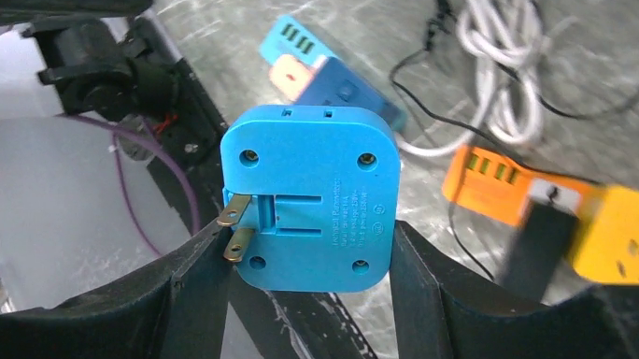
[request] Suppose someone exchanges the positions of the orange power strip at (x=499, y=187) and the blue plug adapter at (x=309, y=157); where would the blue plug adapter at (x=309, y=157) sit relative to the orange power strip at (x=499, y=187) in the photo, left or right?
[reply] right
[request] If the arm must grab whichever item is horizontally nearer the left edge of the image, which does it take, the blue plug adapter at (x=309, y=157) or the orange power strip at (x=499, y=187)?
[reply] the blue plug adapter
